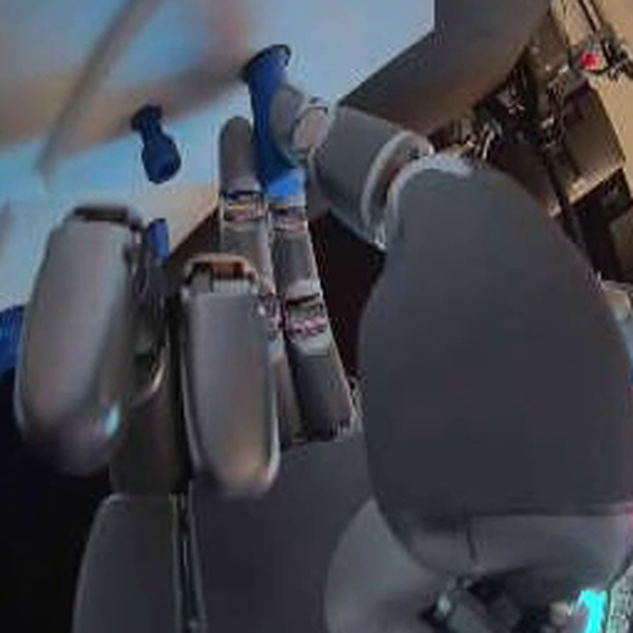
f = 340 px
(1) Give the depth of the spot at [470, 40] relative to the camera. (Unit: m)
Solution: The depth is 0.234 m.
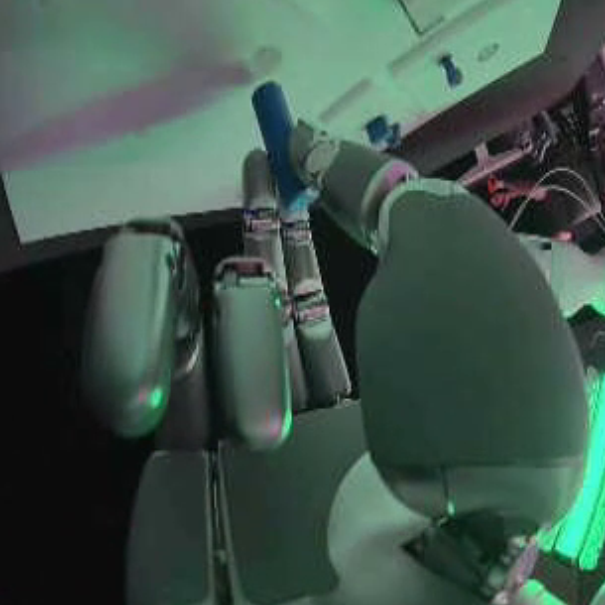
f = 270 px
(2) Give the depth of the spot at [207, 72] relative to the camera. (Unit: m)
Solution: The depth is 0.113 m.
